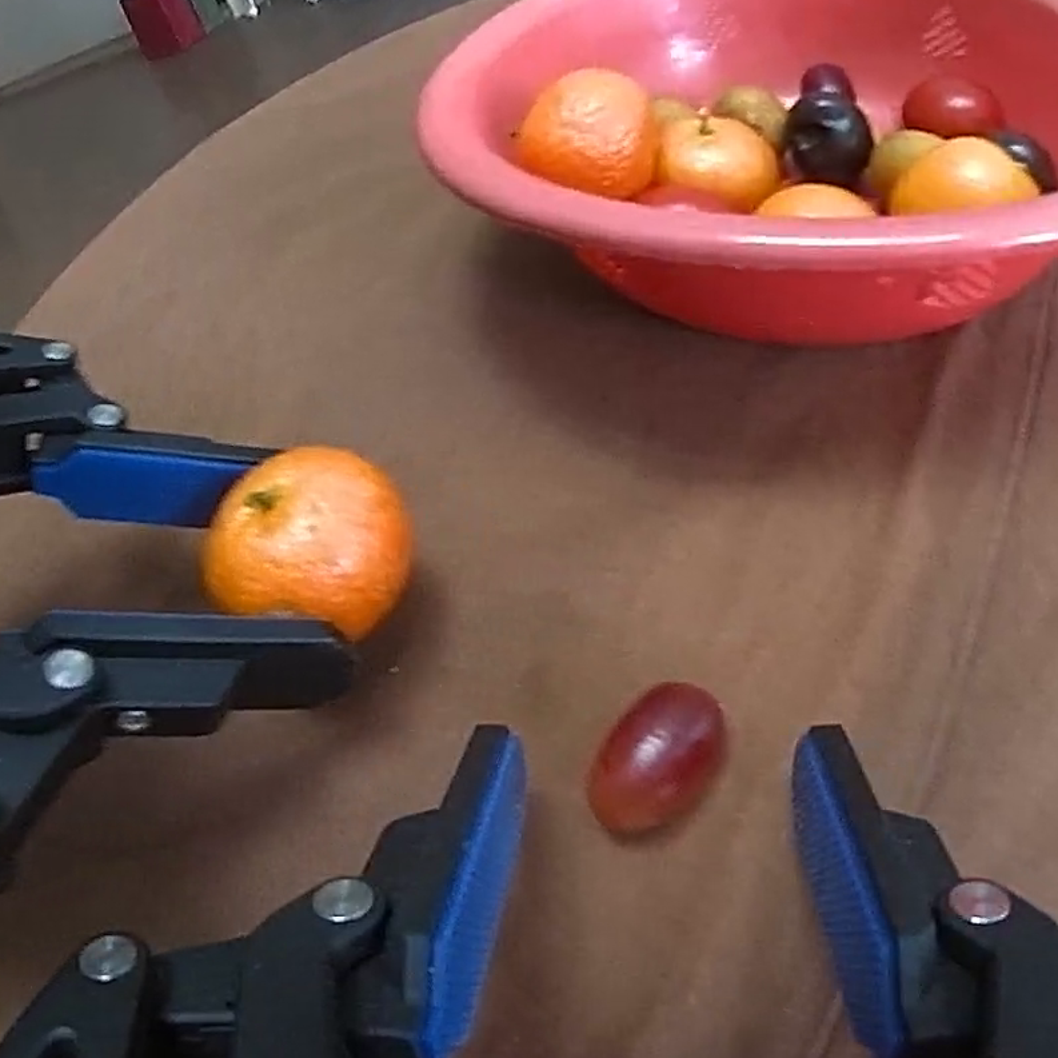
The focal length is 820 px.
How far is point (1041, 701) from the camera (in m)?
0.13
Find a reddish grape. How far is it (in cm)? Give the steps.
Position in the image: (661, 755)
Endpoints: (613, 832), (702, 689)
Span in pixels = sqrt((702 - 613)^2 + (832 - 689)^2) = 168 px
Actual span: about 2.7 cm
Depth = focal length * actual span / span in pixels = 820 * 2.7 / 168 = 13.2 cm
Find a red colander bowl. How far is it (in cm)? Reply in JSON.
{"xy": [690, 20], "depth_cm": 23.2}
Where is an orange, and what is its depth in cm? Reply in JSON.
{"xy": [312, 533], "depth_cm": 12.6}
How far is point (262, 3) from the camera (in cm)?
220.0
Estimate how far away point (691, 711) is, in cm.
12.9
